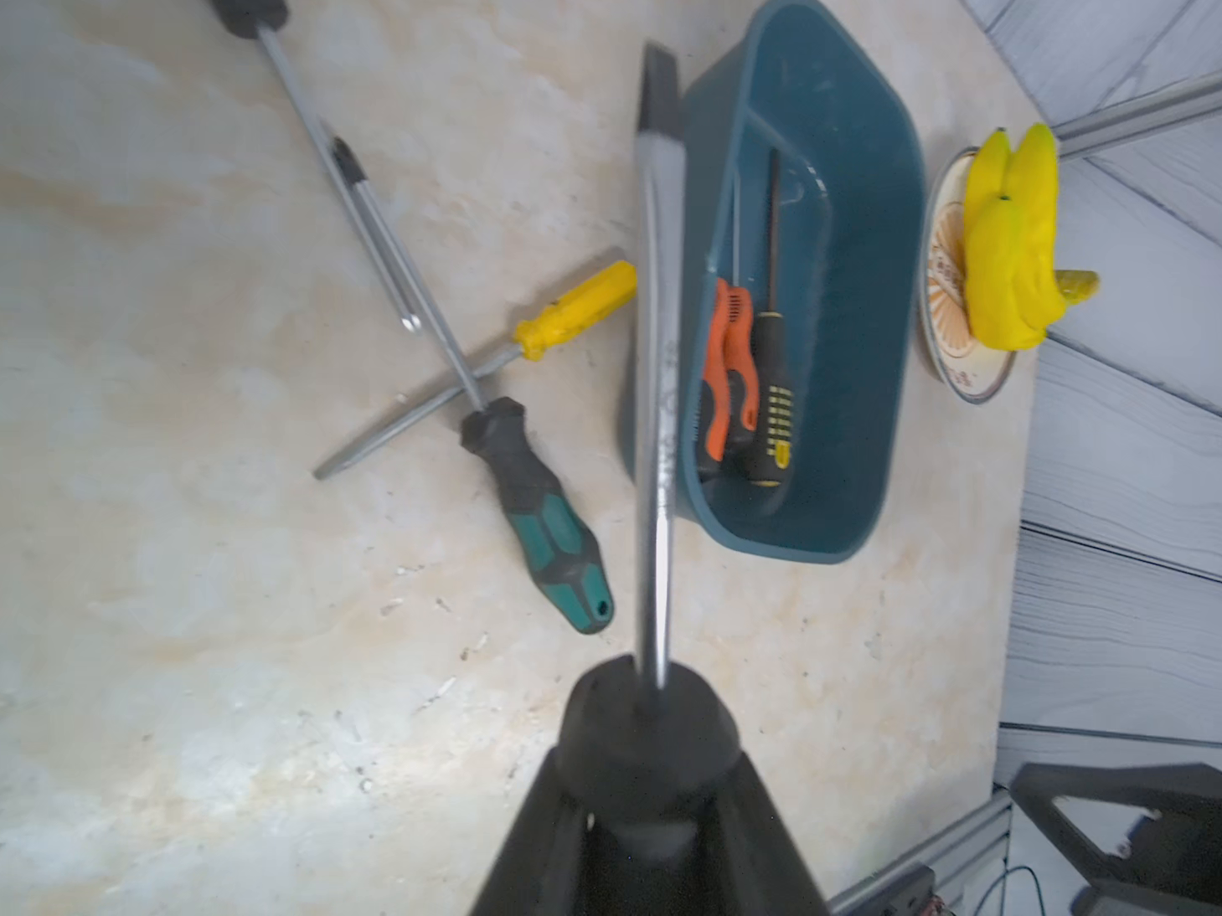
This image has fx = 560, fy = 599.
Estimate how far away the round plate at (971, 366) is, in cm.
46.6
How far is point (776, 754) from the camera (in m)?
0.382
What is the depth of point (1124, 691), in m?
0.599
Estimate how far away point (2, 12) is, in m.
0.153
